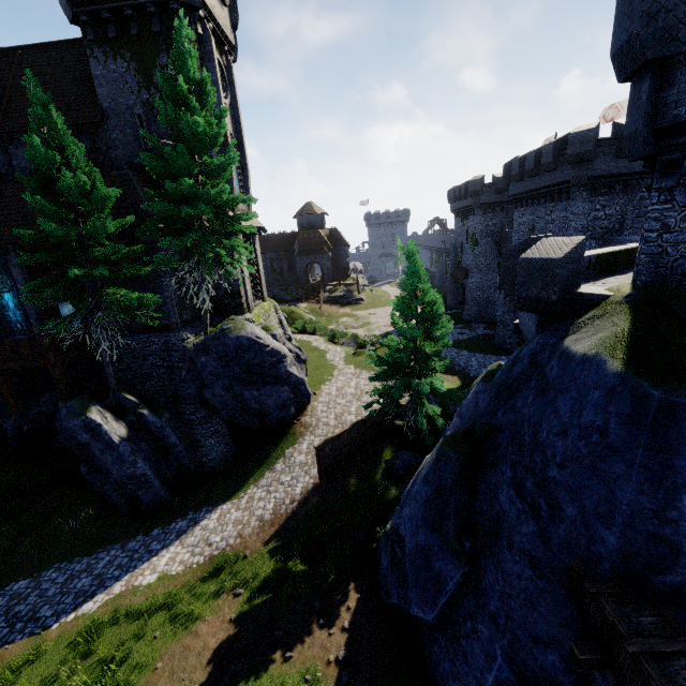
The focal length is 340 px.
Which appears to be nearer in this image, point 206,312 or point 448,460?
point 448,460

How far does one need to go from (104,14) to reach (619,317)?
87.2 ft

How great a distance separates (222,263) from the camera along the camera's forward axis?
52.6ft

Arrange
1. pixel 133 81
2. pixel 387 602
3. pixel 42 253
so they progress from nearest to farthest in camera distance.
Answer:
pixel 387 602
pixel 42 253
pixel 133 81

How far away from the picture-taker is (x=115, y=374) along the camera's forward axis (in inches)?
794

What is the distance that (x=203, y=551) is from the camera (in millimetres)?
14914

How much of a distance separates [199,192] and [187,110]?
3.25 m

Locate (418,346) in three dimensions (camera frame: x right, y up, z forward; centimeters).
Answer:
(399, -20, 1811)

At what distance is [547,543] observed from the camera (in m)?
7.63

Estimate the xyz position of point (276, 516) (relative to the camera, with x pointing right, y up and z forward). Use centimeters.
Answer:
(-311, -803, 1591)

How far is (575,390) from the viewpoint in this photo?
308 inches

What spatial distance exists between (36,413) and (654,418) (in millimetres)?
26867

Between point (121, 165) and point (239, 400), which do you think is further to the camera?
point (121, 165)

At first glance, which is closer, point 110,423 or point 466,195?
point 110,423

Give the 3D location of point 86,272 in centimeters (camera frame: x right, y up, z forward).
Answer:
(-1114, 305, 1488)

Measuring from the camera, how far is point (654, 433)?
628 cm

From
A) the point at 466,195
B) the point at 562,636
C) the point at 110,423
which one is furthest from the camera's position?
the point at 466,195

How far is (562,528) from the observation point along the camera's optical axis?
7402 millimetres

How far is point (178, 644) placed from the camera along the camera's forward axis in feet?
38.1

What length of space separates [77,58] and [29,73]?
10.3 meters

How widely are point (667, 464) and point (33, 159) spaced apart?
22429 mm

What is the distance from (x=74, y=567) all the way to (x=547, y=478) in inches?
748

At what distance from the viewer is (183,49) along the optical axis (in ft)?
45.1
